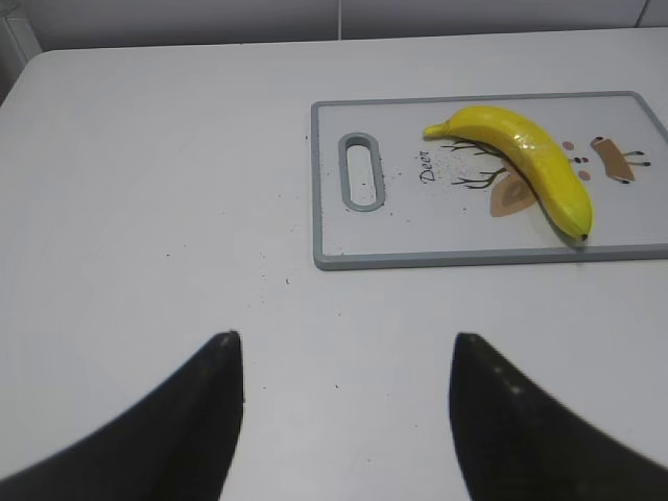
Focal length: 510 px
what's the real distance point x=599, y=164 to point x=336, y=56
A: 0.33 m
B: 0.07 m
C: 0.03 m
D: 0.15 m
A
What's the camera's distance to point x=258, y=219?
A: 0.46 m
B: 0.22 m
A
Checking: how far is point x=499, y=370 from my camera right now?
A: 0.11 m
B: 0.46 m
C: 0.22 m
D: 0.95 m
A
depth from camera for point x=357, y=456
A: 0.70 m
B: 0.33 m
B
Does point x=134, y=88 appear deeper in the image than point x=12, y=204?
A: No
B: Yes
B
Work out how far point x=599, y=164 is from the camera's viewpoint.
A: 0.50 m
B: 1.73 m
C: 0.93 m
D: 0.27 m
A
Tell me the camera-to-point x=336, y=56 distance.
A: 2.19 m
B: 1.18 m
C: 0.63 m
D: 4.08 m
C
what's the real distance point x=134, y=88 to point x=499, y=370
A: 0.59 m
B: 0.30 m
A
